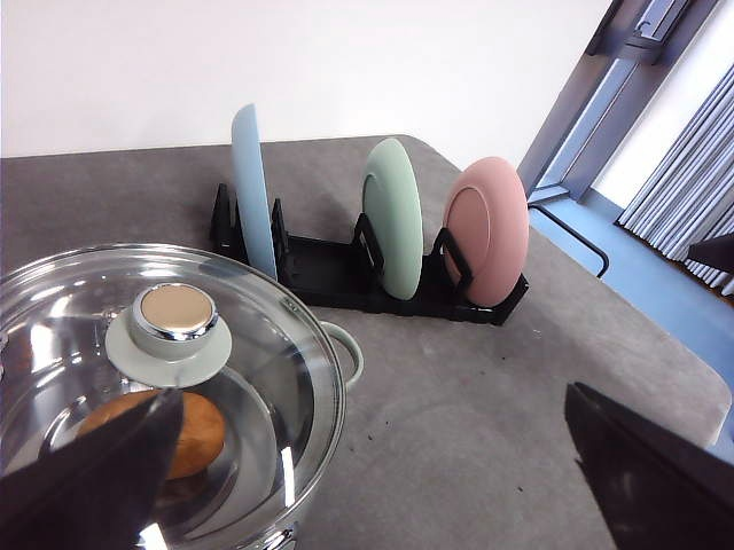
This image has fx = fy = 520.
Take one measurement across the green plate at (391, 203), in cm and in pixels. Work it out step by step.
Real size ≈ 19.1 cm
Edge pixels: (380, 143), (406, 299)
Size in the image = √((406 − 380)² + (299 − 143)²) = 158 px
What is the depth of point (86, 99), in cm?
67.3
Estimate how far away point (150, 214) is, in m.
0.66
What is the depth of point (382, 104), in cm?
109.3
